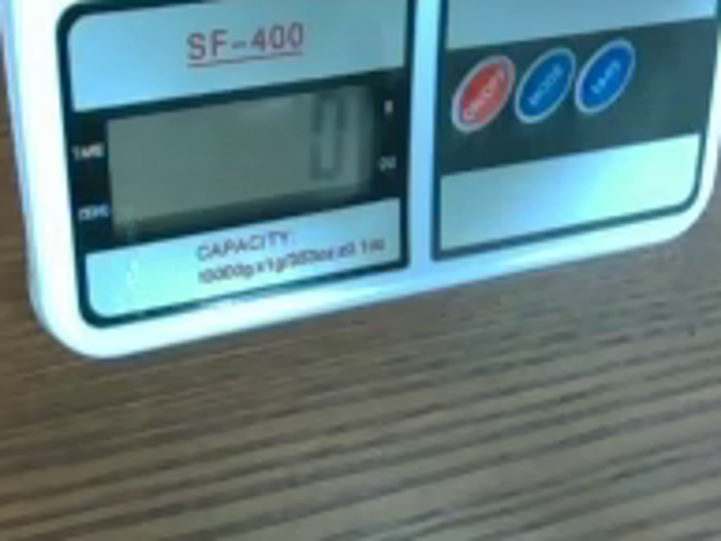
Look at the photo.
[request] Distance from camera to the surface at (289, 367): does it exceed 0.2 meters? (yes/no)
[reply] Yes.
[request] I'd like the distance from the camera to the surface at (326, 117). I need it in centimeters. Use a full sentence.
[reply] The surface at (326, 117) has a depth from the camera of 22 centimeters.
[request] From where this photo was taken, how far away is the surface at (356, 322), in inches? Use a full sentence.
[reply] The surface at (356, 322) appears at a camera distance of 10 inches.
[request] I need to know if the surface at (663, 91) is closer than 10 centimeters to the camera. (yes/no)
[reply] No.
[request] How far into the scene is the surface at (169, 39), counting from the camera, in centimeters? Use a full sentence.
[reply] The surface at (169, 39) has a depth from the camera of 20 centimeters.
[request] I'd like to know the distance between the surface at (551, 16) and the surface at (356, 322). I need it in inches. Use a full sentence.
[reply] The estimated distance from the surface at (356, 322) to the surface at (551, 16) is 3 inches.
